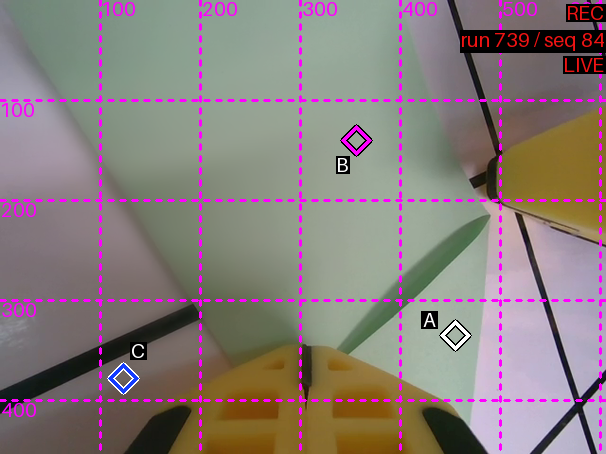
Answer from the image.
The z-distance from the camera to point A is 0.123 metres.
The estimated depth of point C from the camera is 0.079 metres.
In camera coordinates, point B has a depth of 0.111 metres.
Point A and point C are 0.099 metres apart.
